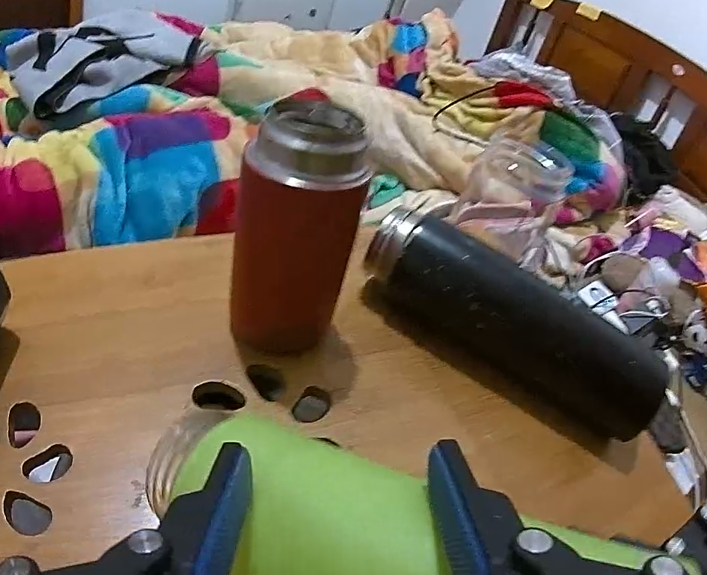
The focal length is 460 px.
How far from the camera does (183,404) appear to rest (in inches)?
8.44

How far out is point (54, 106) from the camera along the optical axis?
1.712ft

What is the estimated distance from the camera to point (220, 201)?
0.48 m

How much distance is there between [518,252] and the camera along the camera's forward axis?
1.023 ft

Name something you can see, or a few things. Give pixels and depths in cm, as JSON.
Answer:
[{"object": "round wooden table", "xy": [132, 302], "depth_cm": 25.6}, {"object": "red flask", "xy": [292, 236], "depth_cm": 20.0}, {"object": "black flask", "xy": [513, 333], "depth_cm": 25.8}]

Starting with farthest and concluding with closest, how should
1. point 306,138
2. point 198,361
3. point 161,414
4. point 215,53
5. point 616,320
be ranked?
point 215,53 → point 616,320 → point 198,361 → point 161,414 → point 306,138

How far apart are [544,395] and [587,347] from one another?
0.165ft

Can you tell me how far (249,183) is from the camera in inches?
7.62

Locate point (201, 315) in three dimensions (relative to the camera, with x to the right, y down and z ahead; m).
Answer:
(-0.090, 0.015, 0.262)

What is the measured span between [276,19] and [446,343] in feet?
5.43

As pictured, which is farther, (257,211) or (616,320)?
(616,320)

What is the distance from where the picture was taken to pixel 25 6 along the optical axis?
5.422 ft

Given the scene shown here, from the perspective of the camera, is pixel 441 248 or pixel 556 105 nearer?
pixel 441 248

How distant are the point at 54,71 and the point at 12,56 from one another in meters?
0.15

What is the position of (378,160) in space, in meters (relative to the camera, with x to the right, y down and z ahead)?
(0.036, -0.181, 0.638)

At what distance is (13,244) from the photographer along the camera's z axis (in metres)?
0.37

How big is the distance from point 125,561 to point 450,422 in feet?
0.68

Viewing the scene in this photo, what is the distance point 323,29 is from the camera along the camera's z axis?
162.8cm
